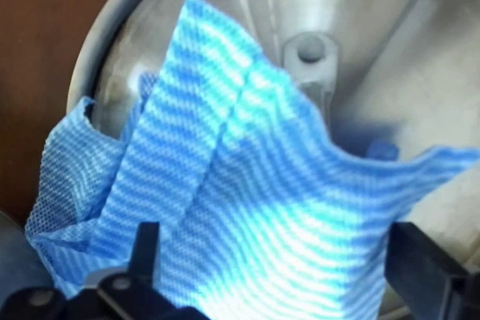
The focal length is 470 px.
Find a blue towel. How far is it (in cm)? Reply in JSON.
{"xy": [275, 208], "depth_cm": 16.4}
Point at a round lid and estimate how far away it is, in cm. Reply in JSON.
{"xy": [414, 38], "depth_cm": 17.4}
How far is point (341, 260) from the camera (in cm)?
15.7
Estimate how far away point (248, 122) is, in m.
0.164
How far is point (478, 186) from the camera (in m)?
0.191
